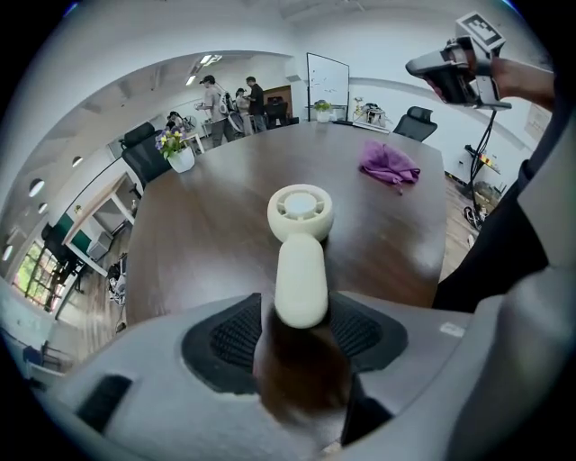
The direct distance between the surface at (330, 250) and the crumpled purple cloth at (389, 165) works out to 25.6 centimeters.
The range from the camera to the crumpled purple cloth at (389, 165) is 24.8 centimeters.
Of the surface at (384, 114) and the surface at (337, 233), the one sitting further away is the surface at (384, 114).
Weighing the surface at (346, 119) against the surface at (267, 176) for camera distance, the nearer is the surface at (267, 176).
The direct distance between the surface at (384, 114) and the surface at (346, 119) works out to 107.9 centimeters.
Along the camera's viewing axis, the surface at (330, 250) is 14.7 centimeters out.
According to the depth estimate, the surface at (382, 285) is 11.4 centimeters from the camera.
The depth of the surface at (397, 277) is 11.6 centimeters.
